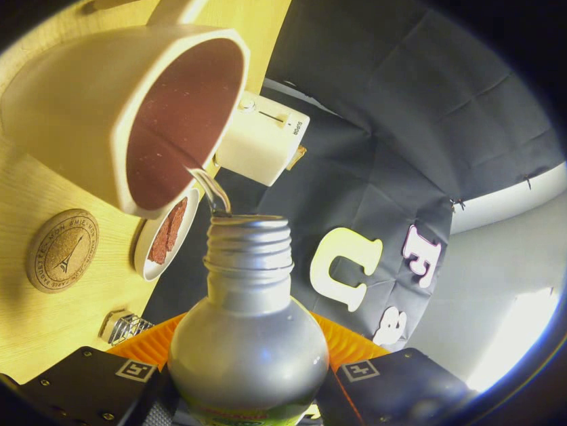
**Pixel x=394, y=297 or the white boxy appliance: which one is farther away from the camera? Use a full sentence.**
Between pixel x=394, y=297 and the white boxy appliance, the one lying at greater depth is pixel x=394, y=297.

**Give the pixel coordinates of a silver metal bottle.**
x=247, y=333

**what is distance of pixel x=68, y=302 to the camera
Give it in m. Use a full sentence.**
The distance between the lens and pixel x=68, y=302 is 0.117 metres.

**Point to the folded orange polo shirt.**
I can't see the folded orange polo shirt here.

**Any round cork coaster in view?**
yes

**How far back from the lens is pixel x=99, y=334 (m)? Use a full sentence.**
The camera is separated from pixel x=99, y=334 by 0.195 metres.

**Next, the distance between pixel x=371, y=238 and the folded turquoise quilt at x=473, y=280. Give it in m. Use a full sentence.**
I can't tell, because I don't see any folded turquoise quilt.

